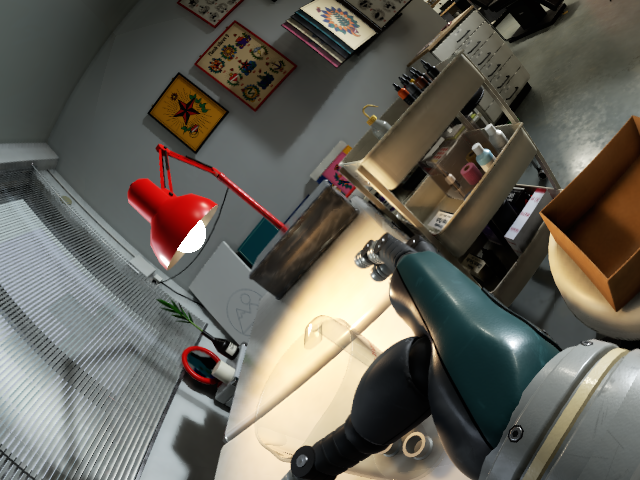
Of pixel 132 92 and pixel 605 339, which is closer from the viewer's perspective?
pixel 605 339

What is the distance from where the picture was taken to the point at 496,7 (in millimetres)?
2361

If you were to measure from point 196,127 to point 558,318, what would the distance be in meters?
2.296

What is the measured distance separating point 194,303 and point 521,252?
87.12 inches

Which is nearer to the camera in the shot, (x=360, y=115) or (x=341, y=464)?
(x=341, y=464)

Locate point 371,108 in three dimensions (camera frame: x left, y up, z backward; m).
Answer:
(-0.372, 0.949, -2.020)

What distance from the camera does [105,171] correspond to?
6.431 feet

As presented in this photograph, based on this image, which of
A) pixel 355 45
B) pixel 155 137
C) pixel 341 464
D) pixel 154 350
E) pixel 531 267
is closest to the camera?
pixel 341 464

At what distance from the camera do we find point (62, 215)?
5.162 feet

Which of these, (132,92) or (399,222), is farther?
(132,92)

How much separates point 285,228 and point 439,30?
213.5 cm

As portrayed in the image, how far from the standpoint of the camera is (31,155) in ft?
5.071

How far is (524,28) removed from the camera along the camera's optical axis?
7.991 ft

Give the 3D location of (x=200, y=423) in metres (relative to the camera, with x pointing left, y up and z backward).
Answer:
(0.643, -0.987, -1.331)

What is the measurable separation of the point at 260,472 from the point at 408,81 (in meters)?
0.940

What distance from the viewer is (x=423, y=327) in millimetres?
96

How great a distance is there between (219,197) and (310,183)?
26.38 inches

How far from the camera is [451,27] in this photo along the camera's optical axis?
1518 mm

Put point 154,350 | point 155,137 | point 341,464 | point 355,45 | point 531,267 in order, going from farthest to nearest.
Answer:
1. point 155,137
2. point 355,45
3. point 154,350
4. point 531,267
5. point 341,464

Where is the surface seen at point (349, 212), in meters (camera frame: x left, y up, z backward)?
(-0.091, 0.085, -0.926)

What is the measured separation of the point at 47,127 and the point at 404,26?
3.074m

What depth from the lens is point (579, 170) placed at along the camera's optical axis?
37.49 inches

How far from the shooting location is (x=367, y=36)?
178.2 cm
